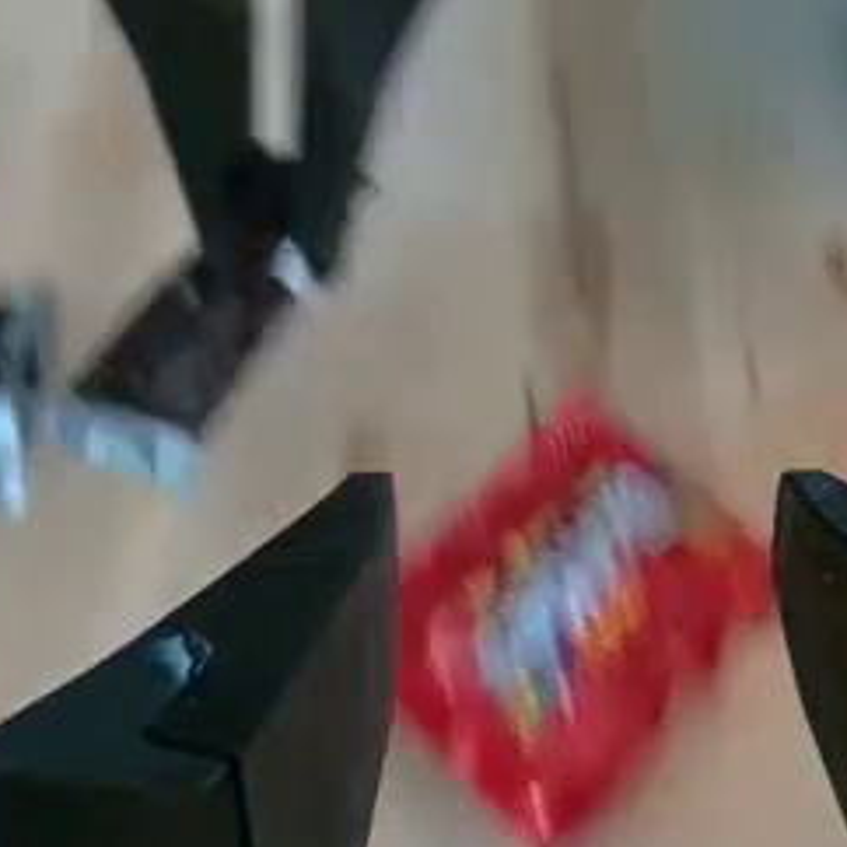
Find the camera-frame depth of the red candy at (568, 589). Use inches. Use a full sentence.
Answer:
The distance between the lens and the red candy at (568, 589) is 9.4 in.
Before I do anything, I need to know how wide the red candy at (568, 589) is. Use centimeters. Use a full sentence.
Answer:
Width-wise, the red candy at (568, 589) comes in at 7.9 cm.
